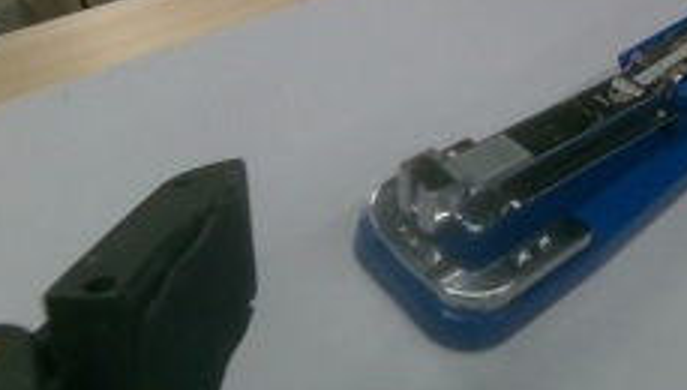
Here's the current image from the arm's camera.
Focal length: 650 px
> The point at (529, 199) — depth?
The camera is 17.3 cm from the point at (529, 199).
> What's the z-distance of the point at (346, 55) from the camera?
About 27.4 cm from the camera.
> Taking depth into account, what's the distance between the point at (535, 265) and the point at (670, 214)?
Straight line: 6.1 cm.
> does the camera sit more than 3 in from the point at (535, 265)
yes
